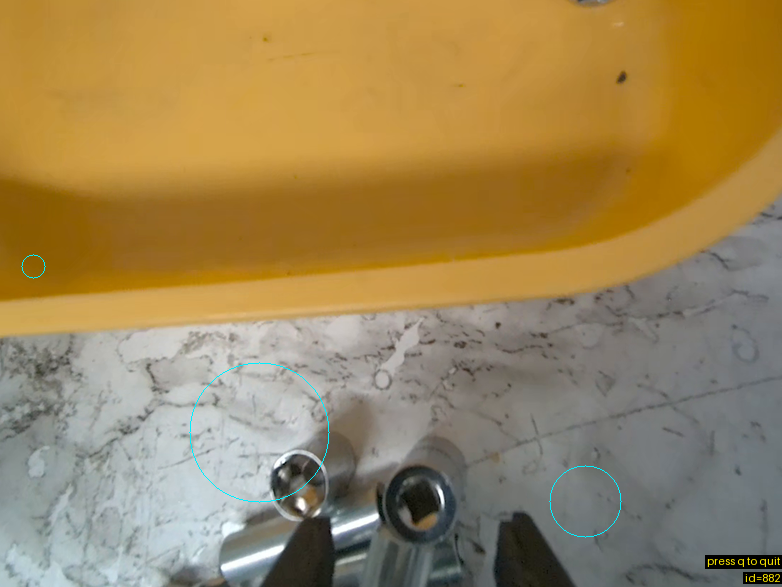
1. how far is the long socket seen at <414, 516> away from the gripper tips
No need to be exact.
12 millimeters.
